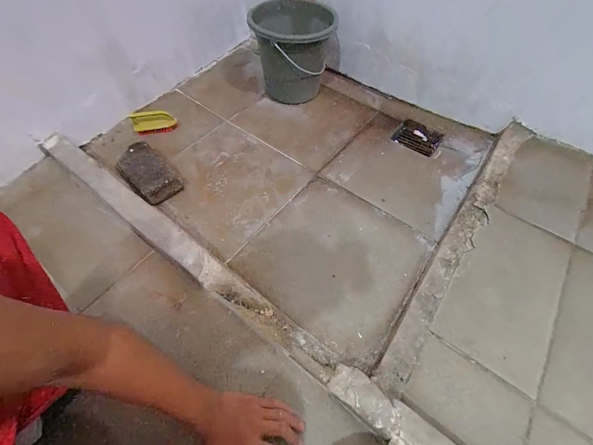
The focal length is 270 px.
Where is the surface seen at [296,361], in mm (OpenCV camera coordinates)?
(0, 268, 514)

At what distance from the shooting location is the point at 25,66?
0.762 metres

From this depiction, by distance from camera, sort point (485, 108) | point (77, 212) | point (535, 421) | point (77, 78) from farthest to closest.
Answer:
1. point (485, 108)
2. point (77, 78)
3. point (77, 212)
4. point (535, 421)

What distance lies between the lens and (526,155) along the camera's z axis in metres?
0.775

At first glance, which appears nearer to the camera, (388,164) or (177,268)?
(177,268)

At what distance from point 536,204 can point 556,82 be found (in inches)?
15.57

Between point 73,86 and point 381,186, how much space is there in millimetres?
965

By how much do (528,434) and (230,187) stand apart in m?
0.816

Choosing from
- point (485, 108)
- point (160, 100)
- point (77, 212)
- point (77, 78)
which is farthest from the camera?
point (160, 100)

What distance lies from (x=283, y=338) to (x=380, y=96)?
907 mm

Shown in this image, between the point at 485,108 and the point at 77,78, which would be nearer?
the point at 77,78

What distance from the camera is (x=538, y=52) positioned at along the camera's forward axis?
2.499 feet

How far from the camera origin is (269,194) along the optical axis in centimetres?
77.7

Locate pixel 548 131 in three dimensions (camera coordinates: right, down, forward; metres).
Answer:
(0.770, -0.278, 0.813)

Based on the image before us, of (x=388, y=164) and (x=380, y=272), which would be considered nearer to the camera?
(x=380, y=272)

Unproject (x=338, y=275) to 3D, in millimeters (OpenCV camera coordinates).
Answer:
(103, 130, 649)

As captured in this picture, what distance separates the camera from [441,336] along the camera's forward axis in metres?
0.530

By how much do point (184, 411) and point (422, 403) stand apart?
15.73 inches

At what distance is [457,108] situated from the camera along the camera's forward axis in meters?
0.902

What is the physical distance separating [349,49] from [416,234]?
0.668 metres

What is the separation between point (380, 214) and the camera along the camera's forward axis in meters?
0.745

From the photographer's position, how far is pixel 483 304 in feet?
1.827

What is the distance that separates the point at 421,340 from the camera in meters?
0.528
